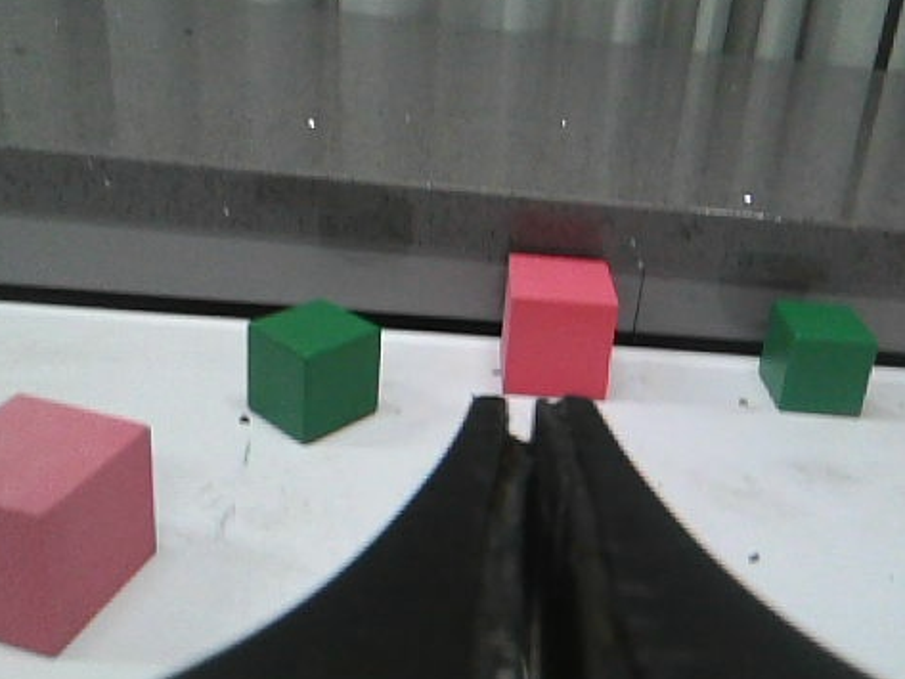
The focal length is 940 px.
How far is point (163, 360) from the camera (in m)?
0.521
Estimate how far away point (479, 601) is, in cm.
7.2
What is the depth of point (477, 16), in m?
1.170
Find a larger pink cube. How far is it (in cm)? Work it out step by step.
Location: (41, 492)
Endpoints: (43, 400), (43, 653)
Apparent span = 653 - 400 = 253 px
Physical span ≈ 9.1 cm
Distance = focal length × physical span / apparent span = 940 × 9.1 / 253 = 33.8 cm
